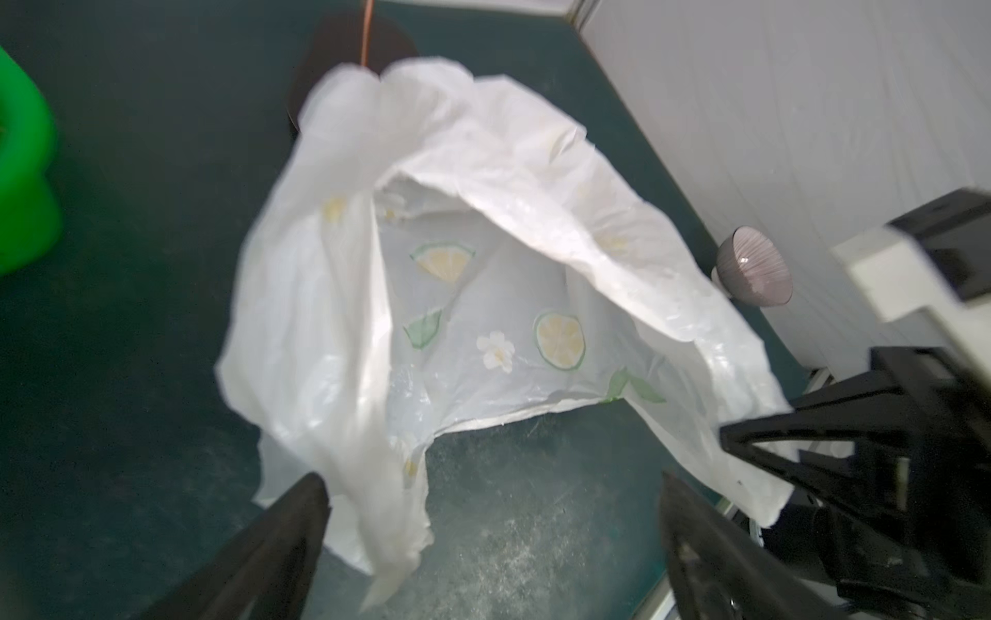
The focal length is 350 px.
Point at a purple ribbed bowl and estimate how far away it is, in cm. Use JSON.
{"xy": [753, 264], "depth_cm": 49.8}
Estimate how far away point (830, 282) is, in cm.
50.0
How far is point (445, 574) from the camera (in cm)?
26.0
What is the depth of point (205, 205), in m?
0.29
